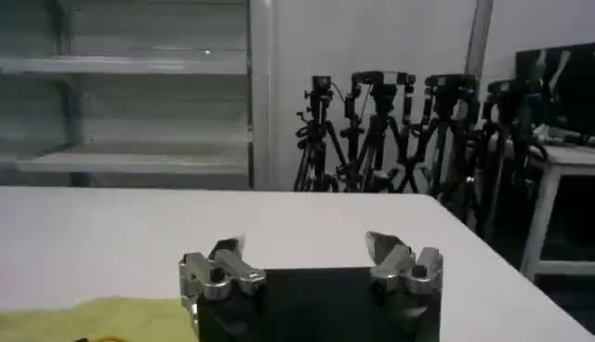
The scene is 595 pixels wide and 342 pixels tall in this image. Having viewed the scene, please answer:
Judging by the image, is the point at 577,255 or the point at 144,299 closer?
the point at 144,299

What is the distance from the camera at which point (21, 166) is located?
1.169m

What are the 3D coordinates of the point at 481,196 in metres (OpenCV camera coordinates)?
(0.761, 0.083, 1.293)

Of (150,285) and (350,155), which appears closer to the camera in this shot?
(150,285)

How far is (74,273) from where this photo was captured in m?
0.399

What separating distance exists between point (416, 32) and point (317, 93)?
813 millimetres

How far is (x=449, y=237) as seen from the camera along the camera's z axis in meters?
0.514

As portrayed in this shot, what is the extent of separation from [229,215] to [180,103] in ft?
3.541

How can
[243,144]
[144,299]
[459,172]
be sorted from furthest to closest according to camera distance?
[243,144] → [459,172] → [144,299]

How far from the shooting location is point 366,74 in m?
1.216

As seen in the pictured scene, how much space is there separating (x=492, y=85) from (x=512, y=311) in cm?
132.8

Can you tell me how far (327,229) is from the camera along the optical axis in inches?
21.26

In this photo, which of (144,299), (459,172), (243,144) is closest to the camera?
(144,299)

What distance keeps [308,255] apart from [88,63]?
108.4cm

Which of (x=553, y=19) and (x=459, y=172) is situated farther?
(x=553, y=19)

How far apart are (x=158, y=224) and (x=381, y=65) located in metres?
1.460

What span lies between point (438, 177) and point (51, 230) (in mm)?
1294

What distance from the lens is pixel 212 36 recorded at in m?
1.424

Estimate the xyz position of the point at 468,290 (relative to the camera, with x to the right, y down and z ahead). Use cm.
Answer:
(20.8, 14.1, 38.1)

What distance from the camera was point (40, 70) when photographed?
3.541 feet

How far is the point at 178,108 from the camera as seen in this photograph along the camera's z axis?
4.852 ft

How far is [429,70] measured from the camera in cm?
165.4

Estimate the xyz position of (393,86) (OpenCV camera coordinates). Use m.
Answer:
(0.377, -0.367, 1.254)
